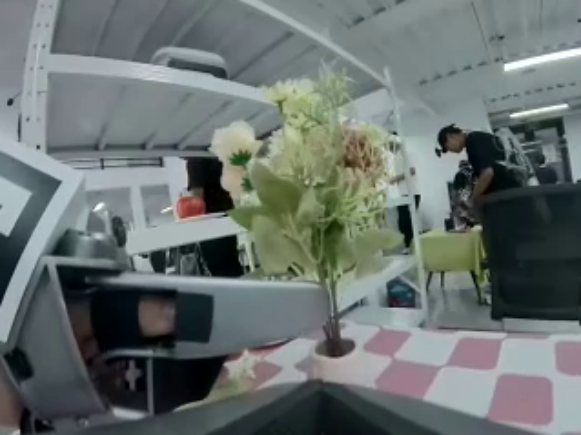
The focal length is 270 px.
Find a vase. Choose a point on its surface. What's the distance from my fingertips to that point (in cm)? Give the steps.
Where the fingertips would meet: at (311, 379), depth ~ 10.7 cm
Vase: at (345, 368), depth ~ 17.7 cm
Forward = object depth - fingertip depth = 17.7 - 10.7 = 7.0 cm
Right of the fingertips ~ 1.8 cm
Down from the fingertips ~ 2.7 cm
Distance = sqrt(forward**2 + right**2 + down**2) = sqrt(7.0**2 + 1.8**2 + 2.7**2) = 7.7 cm
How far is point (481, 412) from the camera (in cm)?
23.9
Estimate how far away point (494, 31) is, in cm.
246.3
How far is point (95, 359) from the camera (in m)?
0.092
